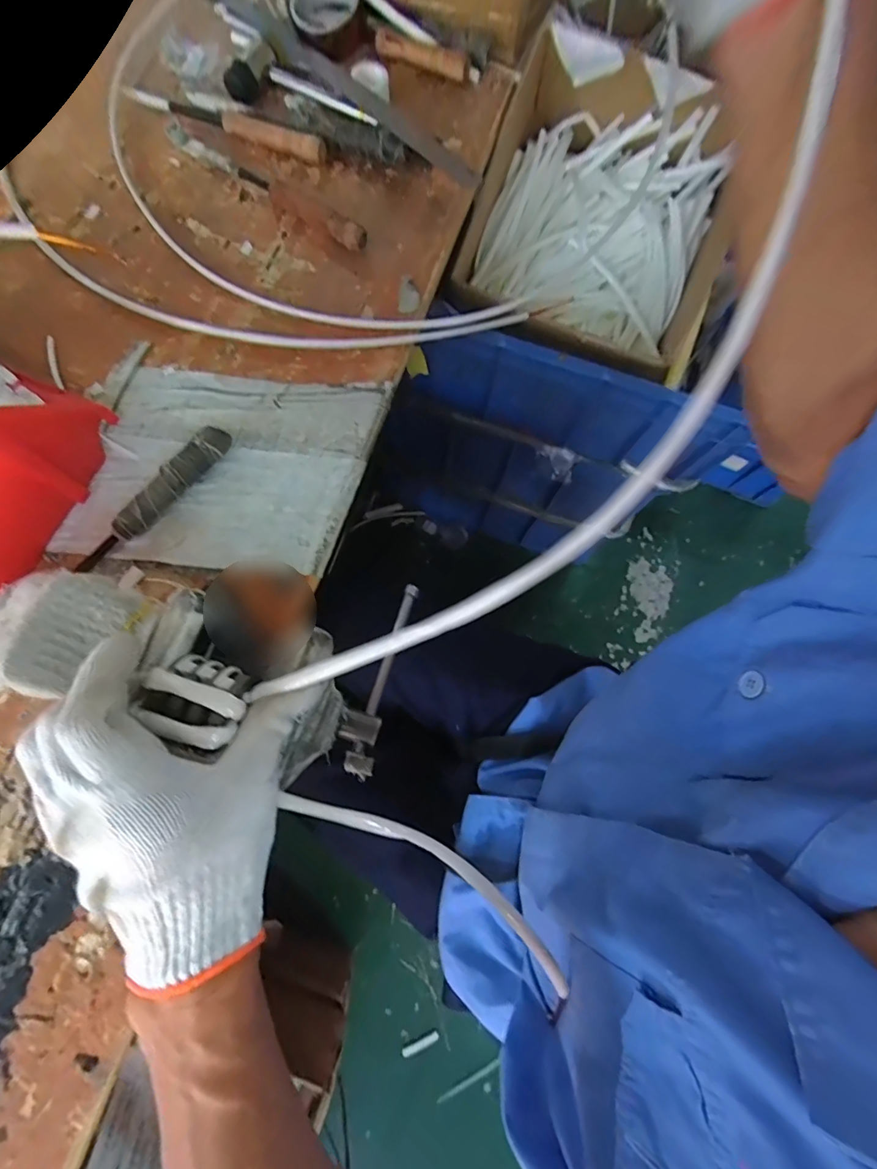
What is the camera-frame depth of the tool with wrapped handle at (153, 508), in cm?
42.3
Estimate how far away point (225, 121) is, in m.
0.558
